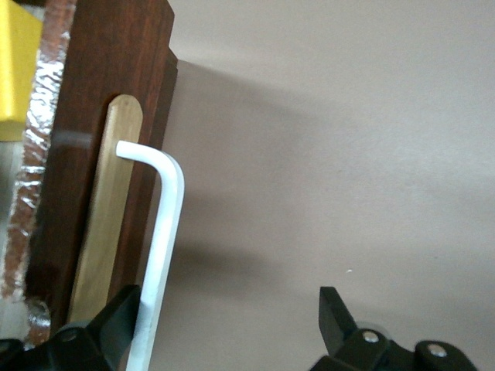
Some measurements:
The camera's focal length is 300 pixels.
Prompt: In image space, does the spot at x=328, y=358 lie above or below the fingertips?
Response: below

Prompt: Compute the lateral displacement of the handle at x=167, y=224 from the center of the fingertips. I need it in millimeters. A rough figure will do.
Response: left 27 millimetres

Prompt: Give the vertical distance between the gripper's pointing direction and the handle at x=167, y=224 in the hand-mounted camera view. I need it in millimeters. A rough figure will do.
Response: up 48 millimetres

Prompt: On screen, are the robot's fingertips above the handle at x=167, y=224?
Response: no

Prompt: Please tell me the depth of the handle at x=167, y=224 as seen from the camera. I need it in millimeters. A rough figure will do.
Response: 135 millimetres

